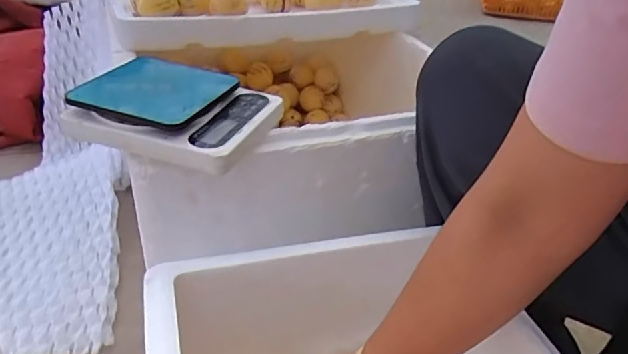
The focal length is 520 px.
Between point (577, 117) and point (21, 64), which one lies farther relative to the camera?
point (21, 64)

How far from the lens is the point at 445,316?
0.363 meters

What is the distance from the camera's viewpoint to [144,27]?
0.642 meters

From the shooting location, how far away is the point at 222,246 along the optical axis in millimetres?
547

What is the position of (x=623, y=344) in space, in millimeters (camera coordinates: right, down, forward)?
(253, 137, 427)

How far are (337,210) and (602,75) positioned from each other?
35.1cm

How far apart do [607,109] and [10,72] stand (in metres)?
1.100

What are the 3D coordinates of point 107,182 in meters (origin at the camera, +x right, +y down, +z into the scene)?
(-0.334, 0.009, 0.840)

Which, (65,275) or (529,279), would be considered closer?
(529,279)

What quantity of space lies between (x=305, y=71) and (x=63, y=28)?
1.570ft

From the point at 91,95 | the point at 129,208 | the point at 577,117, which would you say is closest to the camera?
the point at 577,117

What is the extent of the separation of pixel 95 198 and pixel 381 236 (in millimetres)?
539

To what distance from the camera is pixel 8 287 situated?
2.342 feet

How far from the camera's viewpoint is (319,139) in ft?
1.733

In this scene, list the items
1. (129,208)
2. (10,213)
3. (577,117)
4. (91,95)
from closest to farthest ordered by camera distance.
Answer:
1. (577,117)
2. (91,95)
3. (10,213)
4. (129,208)

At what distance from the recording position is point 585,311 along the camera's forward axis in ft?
1.487

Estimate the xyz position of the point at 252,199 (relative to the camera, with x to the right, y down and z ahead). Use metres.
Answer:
(-0.062, 0.022, 0.524)

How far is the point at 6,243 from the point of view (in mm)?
792

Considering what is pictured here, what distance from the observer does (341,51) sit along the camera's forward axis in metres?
0.933

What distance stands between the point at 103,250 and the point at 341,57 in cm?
52.1

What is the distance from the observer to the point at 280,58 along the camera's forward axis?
40.54 inches

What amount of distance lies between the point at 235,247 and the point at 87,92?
211mm

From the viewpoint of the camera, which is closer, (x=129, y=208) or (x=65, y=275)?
(x=65, y=275)
